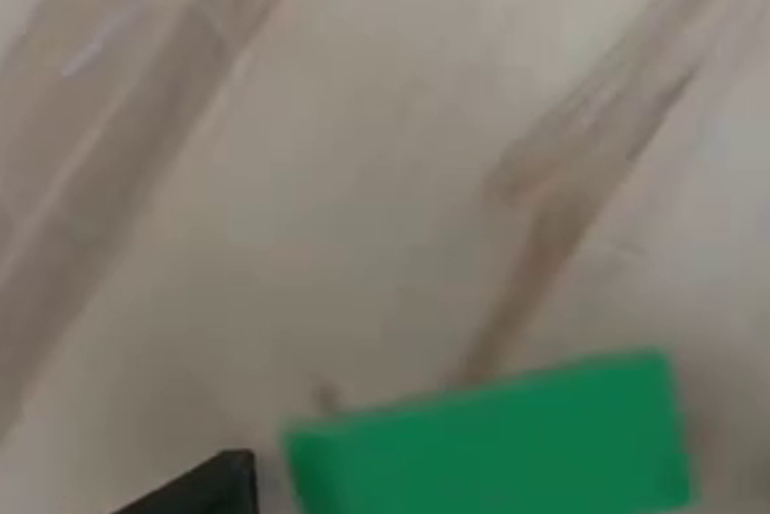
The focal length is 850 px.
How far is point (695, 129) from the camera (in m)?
0.107
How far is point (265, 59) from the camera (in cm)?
10.3
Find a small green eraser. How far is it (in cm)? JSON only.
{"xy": [457, 473], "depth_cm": 10.3}
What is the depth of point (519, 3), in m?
0.103
